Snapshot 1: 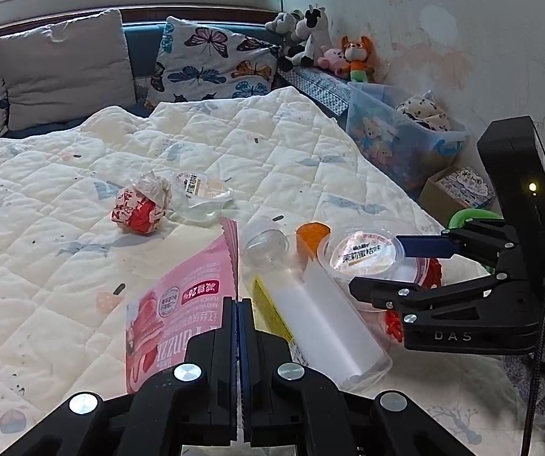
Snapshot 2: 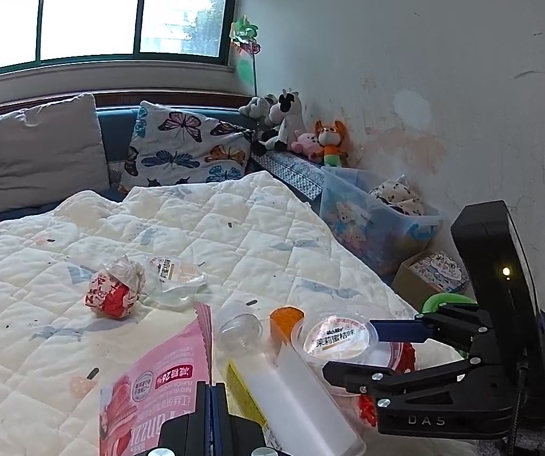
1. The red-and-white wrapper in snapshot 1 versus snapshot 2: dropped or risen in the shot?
Risen
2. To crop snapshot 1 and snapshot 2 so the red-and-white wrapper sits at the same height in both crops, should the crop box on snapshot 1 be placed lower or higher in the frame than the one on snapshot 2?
Higher
